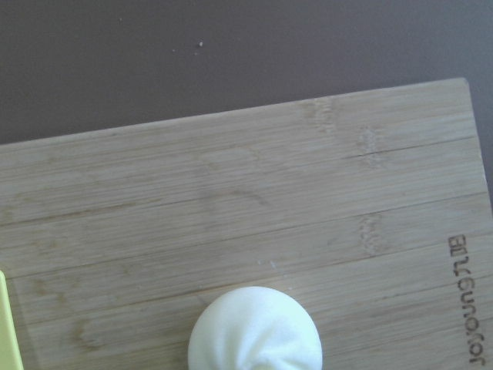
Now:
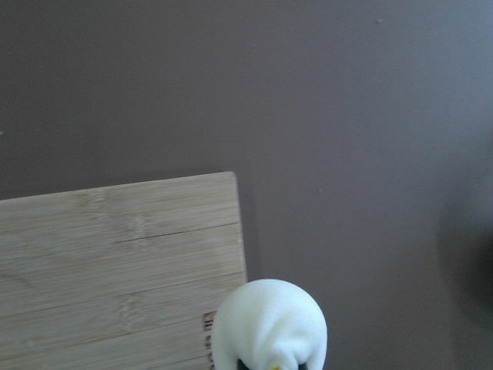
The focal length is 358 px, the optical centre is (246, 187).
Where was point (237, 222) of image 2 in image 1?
[475, 135]
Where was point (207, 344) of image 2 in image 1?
[456, 271]
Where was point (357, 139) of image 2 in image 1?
out of view
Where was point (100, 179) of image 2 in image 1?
[318, 92]
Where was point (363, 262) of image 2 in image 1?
out of view
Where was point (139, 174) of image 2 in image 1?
[358, 85]
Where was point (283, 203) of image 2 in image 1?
out of view
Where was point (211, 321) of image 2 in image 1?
[458, 246]
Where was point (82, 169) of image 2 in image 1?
[298, 81]
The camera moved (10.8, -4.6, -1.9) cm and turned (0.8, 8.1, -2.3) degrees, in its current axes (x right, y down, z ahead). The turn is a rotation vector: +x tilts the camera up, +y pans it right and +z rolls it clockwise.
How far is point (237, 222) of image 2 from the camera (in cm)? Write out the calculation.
Match in image 1: (475, 135)
Lens distortion: small
Corrected for the turn = (475, 135) rotated by (-0.8, -8.1, 2.3) degrees = (410, 151)
Parallax in x = 410 − 237 = 173 px
Pixels from centre = 410 − 246 = 164 px
Depth = (focal length × move right − pixels from centre × move ahead) / parallax = (358 × 10.8 − 164 × (-1.9)) / 173 = (3866.4 − (-311.6)) / 173 = 4178 / 173 = 24.2 cm
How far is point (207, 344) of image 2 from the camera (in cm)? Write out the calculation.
Match in image 1: (456, 271)
Lens distortion: small
Corrected for the turn = (456, 271) rotated by (-0.8, -8.1, 2.3) degrees = (390, 277)
Parallax in x = 390 − 207 = 183 px
Pixels from centre = 390 − 246 = 144 px
Depth = (focal length × move right − pixels from centre × move ahead) / parallax = (358 × 10.8 − 144 × (-1.9)) / 183 = (3866.4 − (-273.6)) / 183 = 4140 / 183 = 22.6 cm
